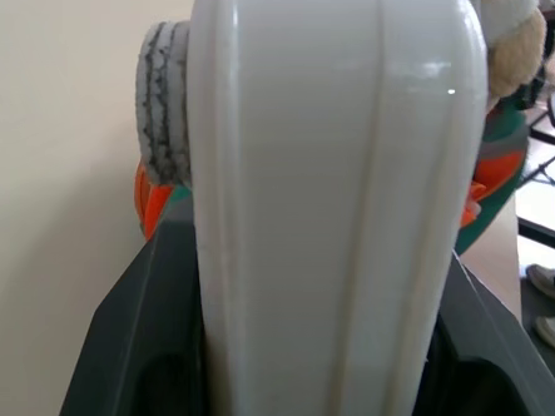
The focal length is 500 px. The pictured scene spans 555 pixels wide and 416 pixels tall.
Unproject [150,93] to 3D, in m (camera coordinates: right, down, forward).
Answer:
(-0.016, -0.015, 0.063)

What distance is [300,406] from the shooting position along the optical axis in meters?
0.06

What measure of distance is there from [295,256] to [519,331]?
1.21 inches

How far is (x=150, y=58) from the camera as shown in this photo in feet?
0.21

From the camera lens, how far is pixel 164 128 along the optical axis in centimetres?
6.3

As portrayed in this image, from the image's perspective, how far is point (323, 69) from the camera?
57 millimetres

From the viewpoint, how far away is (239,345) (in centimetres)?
5.9

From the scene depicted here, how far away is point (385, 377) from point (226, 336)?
0.02 m

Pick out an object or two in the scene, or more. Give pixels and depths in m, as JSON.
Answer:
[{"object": "box", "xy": [338, 188], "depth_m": 0.058}]

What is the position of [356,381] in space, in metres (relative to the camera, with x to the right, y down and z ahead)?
(0.009, 0.021, 0.061)

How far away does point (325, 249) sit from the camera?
0.06 m

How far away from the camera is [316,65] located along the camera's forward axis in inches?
2.25

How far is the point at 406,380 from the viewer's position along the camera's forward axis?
0.06 m

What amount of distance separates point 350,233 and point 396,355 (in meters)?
0.02
